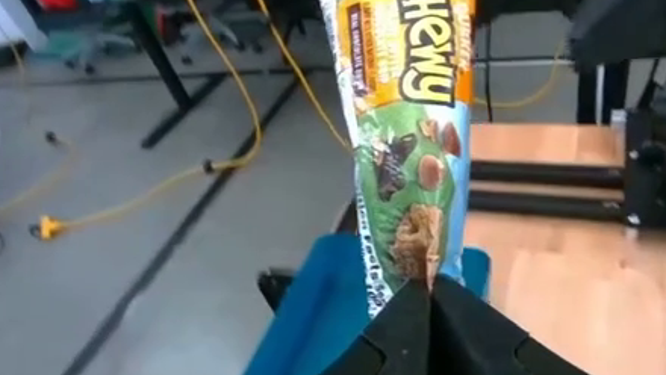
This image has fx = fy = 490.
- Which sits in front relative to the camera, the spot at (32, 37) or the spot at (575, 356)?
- the spot at (575, 356)
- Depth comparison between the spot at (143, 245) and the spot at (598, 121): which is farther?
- the spot at (143, 245)
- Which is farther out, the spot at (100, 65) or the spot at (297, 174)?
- the spot at (100, 65)
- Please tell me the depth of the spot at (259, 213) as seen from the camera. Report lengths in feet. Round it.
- 7 ft
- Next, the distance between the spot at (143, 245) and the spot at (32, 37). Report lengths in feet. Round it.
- 11 ft
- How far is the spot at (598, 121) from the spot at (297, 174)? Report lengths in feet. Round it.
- 5 ft
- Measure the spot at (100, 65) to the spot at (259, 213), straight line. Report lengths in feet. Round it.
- 9 ft
